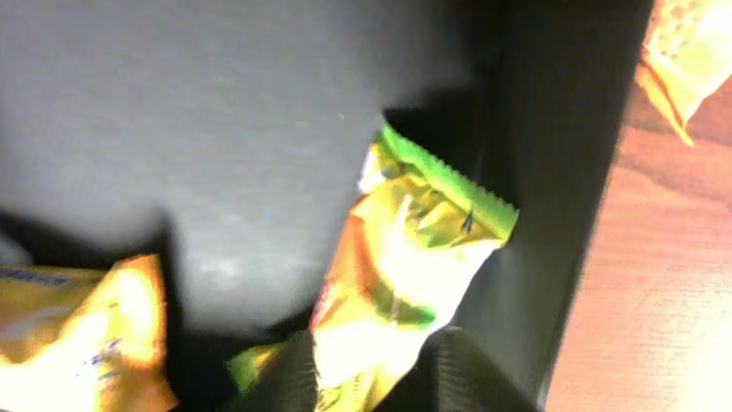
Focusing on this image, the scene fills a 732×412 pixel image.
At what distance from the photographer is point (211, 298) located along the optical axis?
6.89 inches

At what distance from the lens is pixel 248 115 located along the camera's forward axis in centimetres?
15.1

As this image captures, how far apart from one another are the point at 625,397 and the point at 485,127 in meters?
0.140

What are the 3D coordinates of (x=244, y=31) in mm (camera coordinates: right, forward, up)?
(-40, 142, 57)

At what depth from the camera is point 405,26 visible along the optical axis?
0.141m

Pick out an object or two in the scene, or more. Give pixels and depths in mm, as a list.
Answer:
- yellow-green packet (411,251): 126 mm

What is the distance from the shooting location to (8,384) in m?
0.143

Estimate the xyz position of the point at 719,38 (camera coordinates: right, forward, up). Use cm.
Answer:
(10.0, 12.1, 4.8)

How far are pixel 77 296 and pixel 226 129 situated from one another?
0.081 m

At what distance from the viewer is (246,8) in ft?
0.459

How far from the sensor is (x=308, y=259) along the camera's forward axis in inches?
6.65

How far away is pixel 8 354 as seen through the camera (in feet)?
0.460

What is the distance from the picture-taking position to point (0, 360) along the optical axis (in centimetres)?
13.9

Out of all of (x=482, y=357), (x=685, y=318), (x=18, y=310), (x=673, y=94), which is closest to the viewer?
(x=482, y=357)

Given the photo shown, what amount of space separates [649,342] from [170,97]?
0.212 metres

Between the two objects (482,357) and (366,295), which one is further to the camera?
(366,295)

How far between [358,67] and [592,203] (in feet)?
0.300

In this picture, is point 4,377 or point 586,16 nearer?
point 586,16
